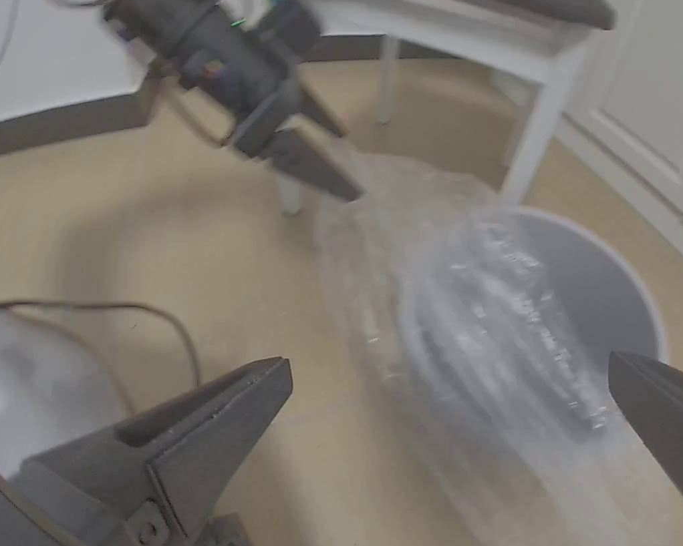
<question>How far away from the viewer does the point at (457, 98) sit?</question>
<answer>35.9 inches</answer>
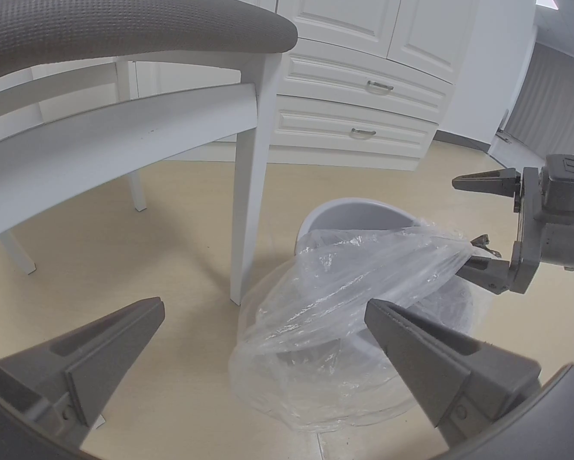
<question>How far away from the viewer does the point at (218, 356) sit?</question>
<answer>13.8 inches</answer>
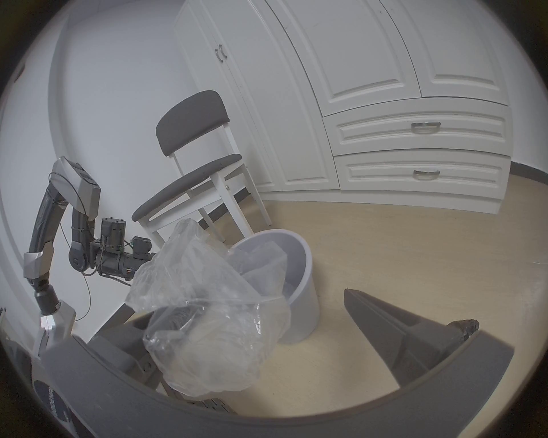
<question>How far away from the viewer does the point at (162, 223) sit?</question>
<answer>16.1 inches</answer>
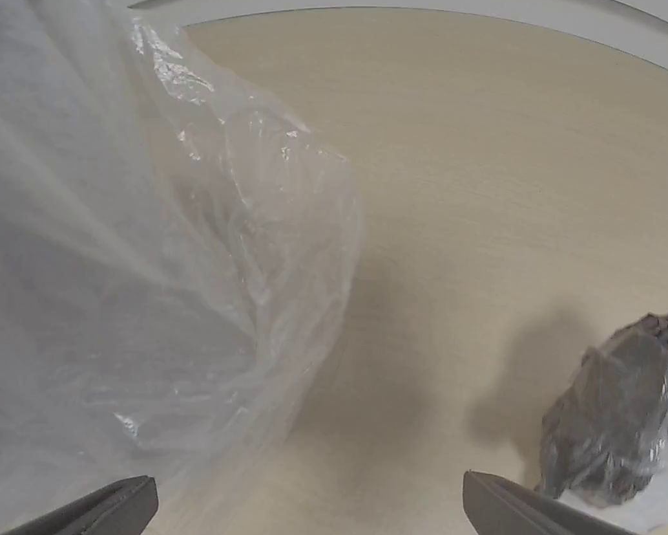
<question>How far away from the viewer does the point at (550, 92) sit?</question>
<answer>13.9 inches</answer>
